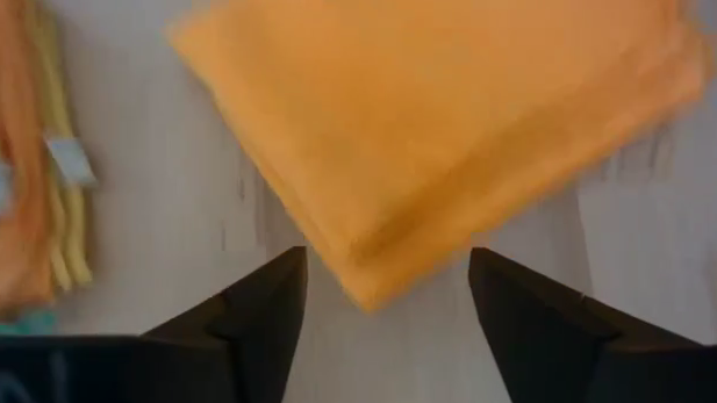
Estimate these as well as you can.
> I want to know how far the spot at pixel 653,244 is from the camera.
About 0.161 m.
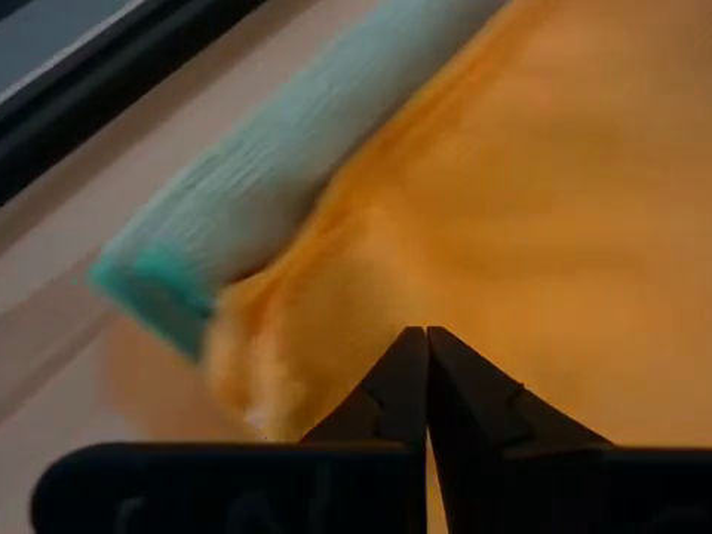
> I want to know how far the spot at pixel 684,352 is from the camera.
About 0.157 m.
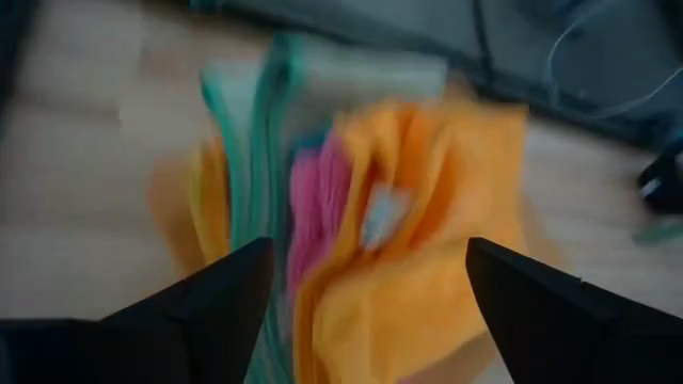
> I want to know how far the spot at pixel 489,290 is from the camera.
About 0.092 m.
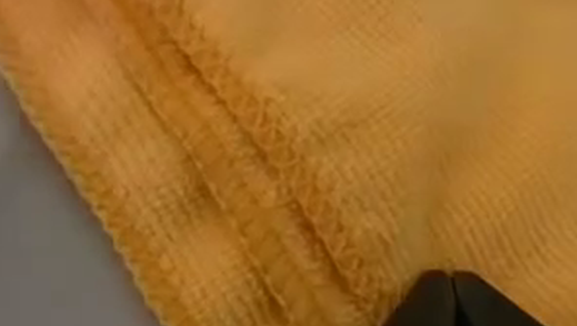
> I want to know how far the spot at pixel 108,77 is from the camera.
About 0.117 m.
